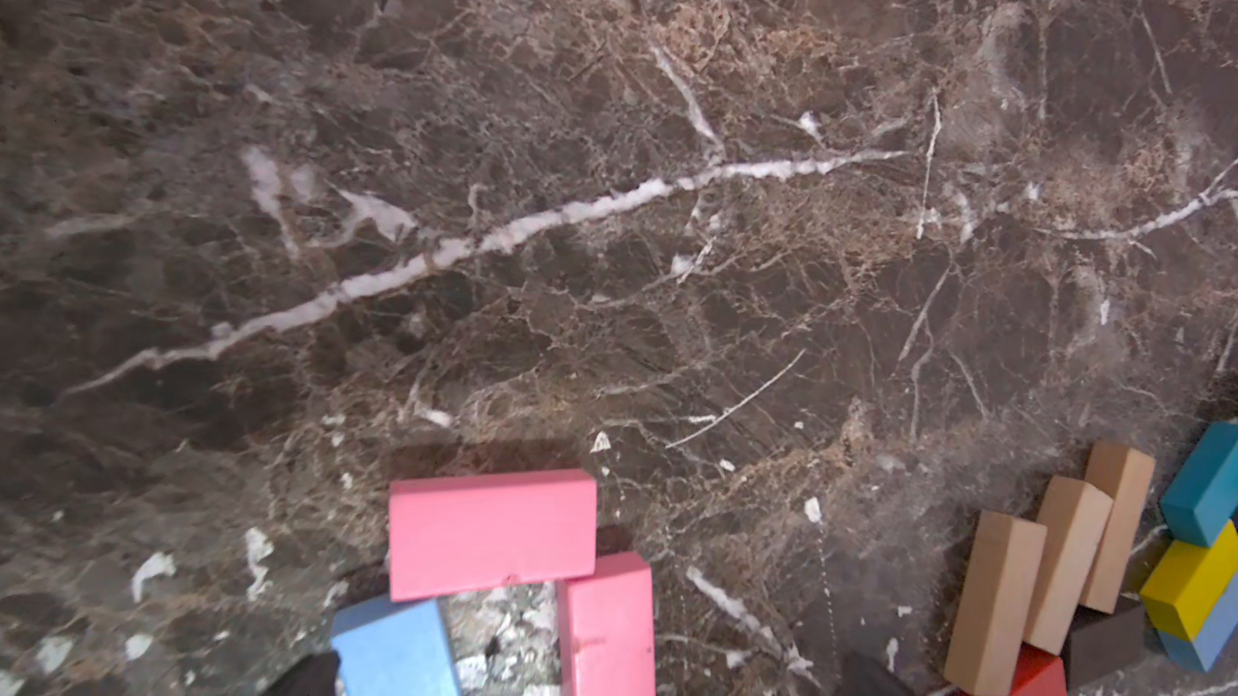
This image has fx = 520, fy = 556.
Prompt: I'm about to grab the pink block at (483,532). How wide is it? No need to be exact.
Response: 0.03 m

Prompt: Give an estimate of the overall length of the pink block at (483,532).
(a) 0.03 m
(b) 0.06 m
Response: b

Prompt: how far away is the pink block at (483,532) from the camera in this shot
(a) 0.29 m
(b) 0.15 m
Response: b

Prompt: I'd like to know the distance between the light blue block at (1204,496) and the pink block at (483,532).
(a) 0.26 m
(b) 0.52 m
(c) 0.73 m
(d) 0.37 m
Response: d

Prompt: Depth estimate for the light blue block at (1204,496), please.
(a) 0.45 m
(b) 0.27 m
Response: b

